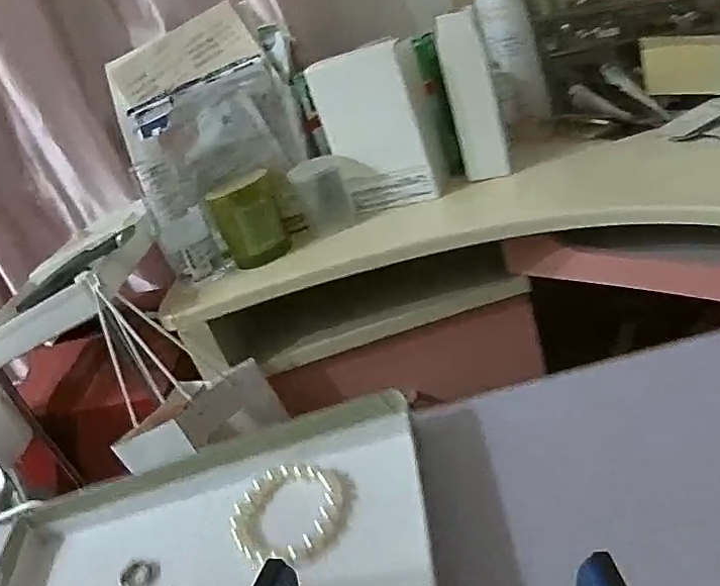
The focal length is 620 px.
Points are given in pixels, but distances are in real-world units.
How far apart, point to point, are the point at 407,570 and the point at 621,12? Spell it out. eighty-two centimetres
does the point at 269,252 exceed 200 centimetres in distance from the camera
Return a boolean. false
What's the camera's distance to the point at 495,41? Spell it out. seventy-nine centimetres
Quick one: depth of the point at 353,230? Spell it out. seventy centimetres
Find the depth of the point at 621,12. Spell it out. seventy-eight centimetres
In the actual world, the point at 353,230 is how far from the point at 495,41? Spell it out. thirty-four centimetres
